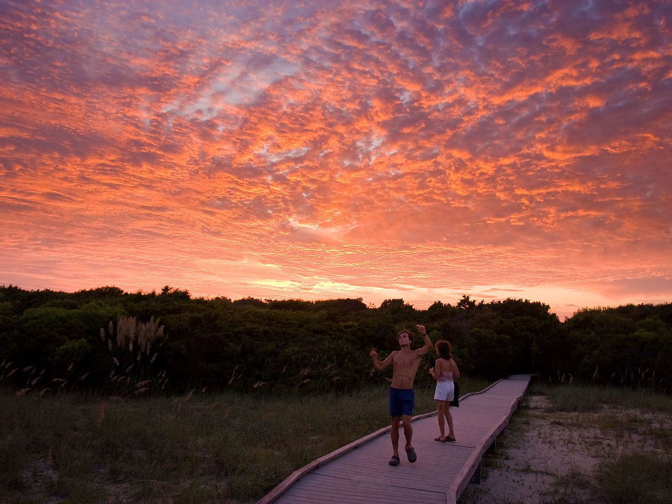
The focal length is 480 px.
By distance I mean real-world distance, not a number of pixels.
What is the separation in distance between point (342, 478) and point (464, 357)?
15.6 m

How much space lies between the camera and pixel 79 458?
22.4ft

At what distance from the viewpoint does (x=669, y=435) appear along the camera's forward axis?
1079 centimetres

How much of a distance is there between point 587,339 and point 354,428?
16.8 meters

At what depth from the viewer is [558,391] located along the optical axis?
17958mm

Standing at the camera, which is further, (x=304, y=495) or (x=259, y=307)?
(x=259, y=307)

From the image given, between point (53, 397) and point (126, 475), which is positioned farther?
point (53, 397)

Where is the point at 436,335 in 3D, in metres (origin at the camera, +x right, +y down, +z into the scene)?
(4.40, 3.66, 21.09)

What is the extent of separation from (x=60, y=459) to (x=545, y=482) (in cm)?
732

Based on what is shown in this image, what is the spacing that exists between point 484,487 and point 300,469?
3.24 meters

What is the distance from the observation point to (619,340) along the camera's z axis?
21.0 m

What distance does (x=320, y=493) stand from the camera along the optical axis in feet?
18.8

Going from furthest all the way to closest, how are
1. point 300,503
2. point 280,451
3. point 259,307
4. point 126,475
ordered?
1. point 259,307
2. point 280,451
3. point 126,475
4. point 300,503

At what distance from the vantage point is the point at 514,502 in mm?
6830

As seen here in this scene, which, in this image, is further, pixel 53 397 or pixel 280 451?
pixel 53 397

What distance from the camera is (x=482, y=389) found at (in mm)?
17903

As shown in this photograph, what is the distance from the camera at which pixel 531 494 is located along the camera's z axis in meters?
7.18

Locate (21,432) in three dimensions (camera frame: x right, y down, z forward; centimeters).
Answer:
(-488, 281, 739)

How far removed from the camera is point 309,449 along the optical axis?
793cm

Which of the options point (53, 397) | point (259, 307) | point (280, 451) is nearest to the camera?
point (280, 451)

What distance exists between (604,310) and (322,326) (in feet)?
75.0

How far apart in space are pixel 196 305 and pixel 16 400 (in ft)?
30.1

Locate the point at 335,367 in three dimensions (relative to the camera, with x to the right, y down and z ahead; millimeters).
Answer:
(-9, 3587, 14834)
